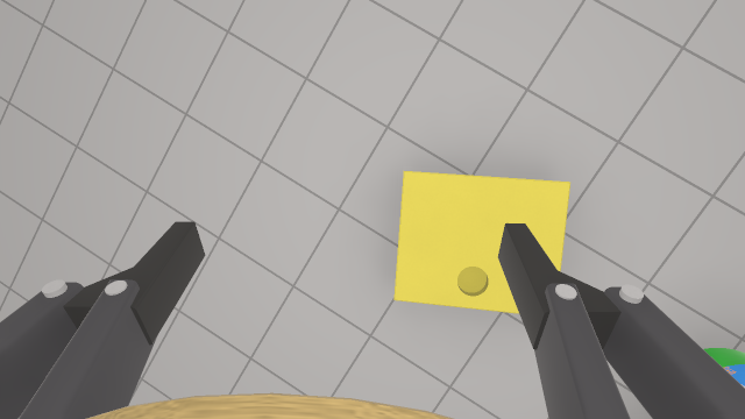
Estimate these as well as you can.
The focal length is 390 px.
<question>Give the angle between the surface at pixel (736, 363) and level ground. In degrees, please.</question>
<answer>89°.</answer>
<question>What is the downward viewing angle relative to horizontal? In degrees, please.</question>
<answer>81°.</answer>
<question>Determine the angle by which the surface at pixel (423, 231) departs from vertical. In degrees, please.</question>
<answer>90°.</answer>
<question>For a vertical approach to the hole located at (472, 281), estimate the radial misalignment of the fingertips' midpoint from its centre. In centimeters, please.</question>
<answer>5 centimeters.</answer>
